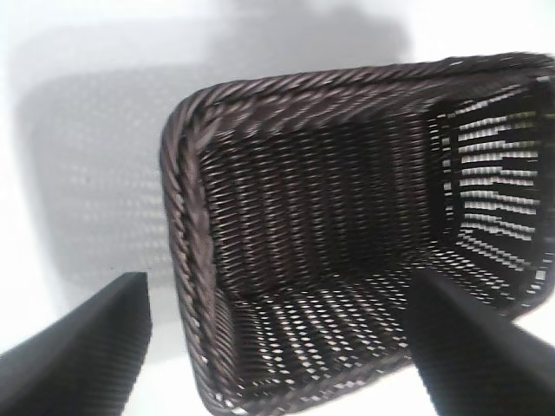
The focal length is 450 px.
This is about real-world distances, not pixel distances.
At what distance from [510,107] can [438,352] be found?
0.933 feet

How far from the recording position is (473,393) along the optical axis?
3.19 inches

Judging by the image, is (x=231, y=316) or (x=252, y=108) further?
(x=231, y=316)

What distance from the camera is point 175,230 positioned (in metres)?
0.220

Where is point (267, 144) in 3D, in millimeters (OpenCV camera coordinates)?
(-11, -39, 334)

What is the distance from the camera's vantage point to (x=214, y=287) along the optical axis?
30.0 cm

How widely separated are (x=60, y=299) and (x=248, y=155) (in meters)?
0.162

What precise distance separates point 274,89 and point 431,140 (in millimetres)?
206

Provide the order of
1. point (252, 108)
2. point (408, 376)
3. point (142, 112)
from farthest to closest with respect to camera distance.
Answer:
point (408, 376) → point (142, 112) → point (252, 108)

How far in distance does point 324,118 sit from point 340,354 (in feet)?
0.519

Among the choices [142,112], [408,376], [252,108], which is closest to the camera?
[252,108]

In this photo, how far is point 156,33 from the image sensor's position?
307 mm

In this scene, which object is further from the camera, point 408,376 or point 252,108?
point 408,376

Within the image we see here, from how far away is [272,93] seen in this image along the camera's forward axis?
0.224m

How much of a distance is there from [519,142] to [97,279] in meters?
0.317

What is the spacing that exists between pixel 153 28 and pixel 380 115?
0.179 metres

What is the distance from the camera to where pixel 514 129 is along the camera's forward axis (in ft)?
1.082

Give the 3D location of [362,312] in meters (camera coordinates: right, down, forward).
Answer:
(0.057, 0.082, 0.318)

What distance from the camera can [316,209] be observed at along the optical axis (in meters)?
0.354

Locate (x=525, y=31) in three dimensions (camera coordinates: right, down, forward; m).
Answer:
(0.242, -0.164, 0.449)

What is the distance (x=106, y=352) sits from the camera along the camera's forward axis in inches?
3.48

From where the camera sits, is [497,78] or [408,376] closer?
[497,78]

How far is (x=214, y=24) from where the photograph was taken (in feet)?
1.053
